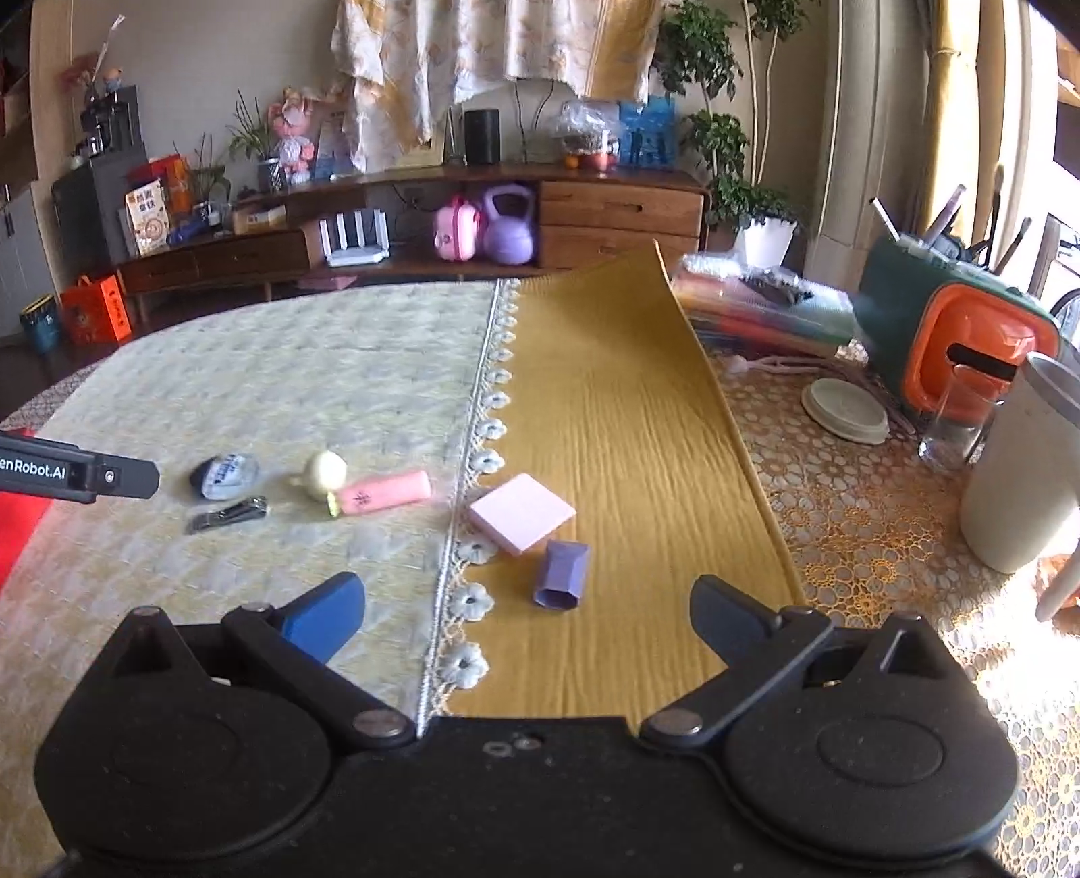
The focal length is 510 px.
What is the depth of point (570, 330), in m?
0.457
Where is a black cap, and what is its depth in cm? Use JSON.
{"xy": [225, 475], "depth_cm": 28.2}
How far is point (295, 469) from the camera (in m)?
0.310
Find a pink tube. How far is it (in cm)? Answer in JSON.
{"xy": [387, 494], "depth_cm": 27.5}
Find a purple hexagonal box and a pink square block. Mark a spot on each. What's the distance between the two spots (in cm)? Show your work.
Purple hexagonal box: pixel (562, 576), depth ≈ 22.7 cm
Pink square block: pixel (522, 512), depth ≈ 26.6 cm
Difference in the image plane ≈ 3.2 cm
Depth difference = 26.6 − 22.7 = 3.9 cm
Distance = √(difference in the image plane² + depth difference²) = √(3.2² + 3.9²) = 5.0 cm
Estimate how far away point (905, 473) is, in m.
0.308
